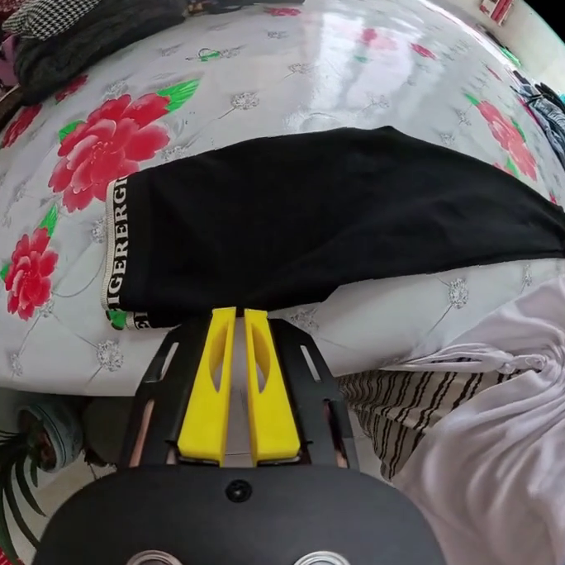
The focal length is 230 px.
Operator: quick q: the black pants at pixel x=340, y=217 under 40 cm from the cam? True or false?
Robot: True.
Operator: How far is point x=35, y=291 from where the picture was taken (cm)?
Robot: 20.6 cm.
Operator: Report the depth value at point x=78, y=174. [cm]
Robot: 24.0 cm.
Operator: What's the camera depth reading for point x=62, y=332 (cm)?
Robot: 20.1 cm.
